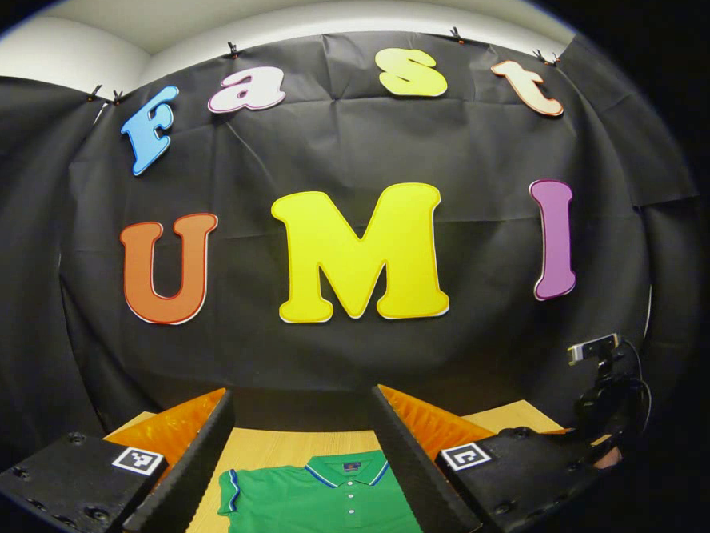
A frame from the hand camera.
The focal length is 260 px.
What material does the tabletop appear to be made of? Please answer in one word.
Wood

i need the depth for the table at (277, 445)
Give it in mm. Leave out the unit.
431

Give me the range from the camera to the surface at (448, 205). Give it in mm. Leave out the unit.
485

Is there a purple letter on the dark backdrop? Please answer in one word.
Yes

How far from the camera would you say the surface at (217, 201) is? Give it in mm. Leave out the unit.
456

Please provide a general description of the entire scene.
A green polo shirt lies on a light wooden table, with the two black and orange jaws of a gripper extending toward it. Behind the table hangs a black cloth backdrop decorated with large colourful letters that spell "Fast UMI". A small camera-like device on a black mount stands at the right.

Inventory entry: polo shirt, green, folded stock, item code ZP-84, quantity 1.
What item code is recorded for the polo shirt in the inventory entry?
The item code recorded for the polo shirt is ZP-84.

